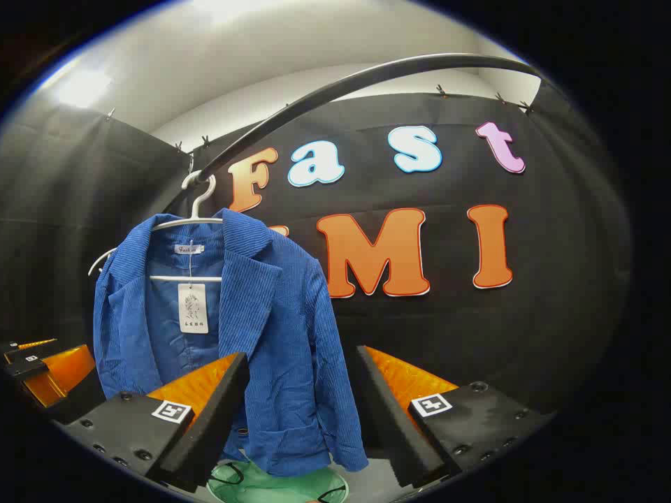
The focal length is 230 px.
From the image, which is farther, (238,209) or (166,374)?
(238,209)

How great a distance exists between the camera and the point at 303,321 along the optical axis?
1.027ft

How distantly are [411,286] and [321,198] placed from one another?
0.510 meters

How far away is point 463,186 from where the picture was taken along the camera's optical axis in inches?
28.08

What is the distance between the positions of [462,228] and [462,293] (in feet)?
0.836

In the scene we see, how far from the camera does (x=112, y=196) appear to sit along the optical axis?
653 millimetres

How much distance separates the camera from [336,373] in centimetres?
28.4

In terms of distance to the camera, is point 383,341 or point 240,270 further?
point 383,341

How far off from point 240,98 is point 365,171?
1.955m

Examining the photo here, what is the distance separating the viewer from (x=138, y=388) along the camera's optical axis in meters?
0.181

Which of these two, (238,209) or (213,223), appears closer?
(213,223)

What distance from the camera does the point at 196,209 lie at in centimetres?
31.0

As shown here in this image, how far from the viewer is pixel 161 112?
1.477 metres

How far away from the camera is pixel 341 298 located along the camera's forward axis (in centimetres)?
81.5

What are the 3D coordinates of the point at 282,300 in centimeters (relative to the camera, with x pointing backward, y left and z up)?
(-30.7, 7.5, -7.9)

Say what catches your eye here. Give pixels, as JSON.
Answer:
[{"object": "green laundry hamper", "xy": [273, 483]}]

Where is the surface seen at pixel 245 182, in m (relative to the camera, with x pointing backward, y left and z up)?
(-0.995, 0.432, 0.393)

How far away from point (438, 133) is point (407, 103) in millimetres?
276
